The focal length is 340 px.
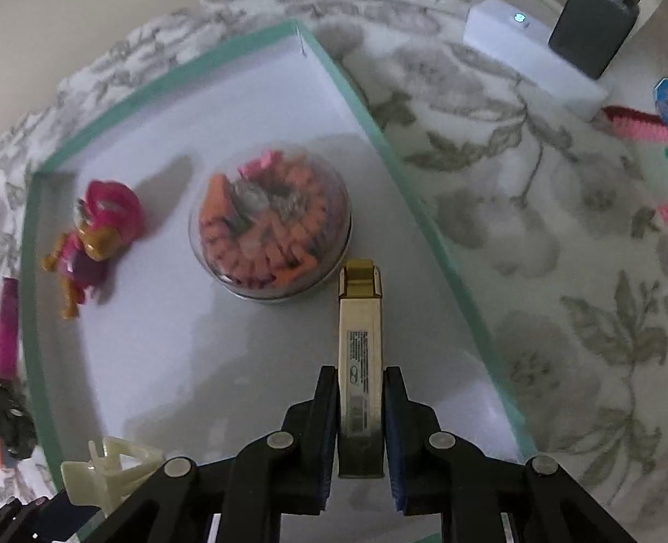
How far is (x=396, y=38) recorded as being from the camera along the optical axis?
0.663ft

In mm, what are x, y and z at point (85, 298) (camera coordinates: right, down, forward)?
(-144, 13, 155)

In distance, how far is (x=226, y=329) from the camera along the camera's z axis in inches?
5.94

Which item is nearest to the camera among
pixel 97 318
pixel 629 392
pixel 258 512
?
pixel 258 512

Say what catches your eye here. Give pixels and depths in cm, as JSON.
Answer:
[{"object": "gold box", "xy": [360, 368], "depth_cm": 11.1}]

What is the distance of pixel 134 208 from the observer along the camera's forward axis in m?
0.154

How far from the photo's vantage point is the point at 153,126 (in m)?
0.198

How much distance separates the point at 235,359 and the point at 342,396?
0.062 meters

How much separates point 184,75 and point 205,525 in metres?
0.240

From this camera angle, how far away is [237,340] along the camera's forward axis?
0.149 meters

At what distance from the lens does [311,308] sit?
5.86 inches

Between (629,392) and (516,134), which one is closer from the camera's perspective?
(629,392)

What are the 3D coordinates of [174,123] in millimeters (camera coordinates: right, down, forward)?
(-110, -101, 196)

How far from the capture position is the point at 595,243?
144 millimetres

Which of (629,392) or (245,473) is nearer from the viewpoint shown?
(245,473)

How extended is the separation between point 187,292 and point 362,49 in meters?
0.194

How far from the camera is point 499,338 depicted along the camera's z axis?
13.7 cm

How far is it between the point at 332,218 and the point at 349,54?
14.4 cm
